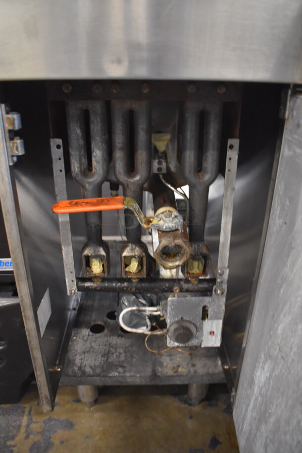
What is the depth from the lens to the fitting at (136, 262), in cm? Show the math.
Edge pixels: (134, 243), (134, 278)
Physical size parallel to the image plane: about 6.7 cm
Size in the image = 278 - 243 = 35 px
Focal length: about 340 px
Depth = focal length * physical size / size in the image = 340 * 6.7 / 35 = 65.1 cm
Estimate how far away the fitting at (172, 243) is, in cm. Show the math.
Edge pixels: (184, 223), (165, 269)
Physical size parallel to the image plane: about 8.6 cm
Size in the image = sqrt((184 - 165)^2 + (269 - 223)^2) = 50 px
Depth = focal length * physical size / size in the image = 340 * 8.6 / 50 = 58.5 cm
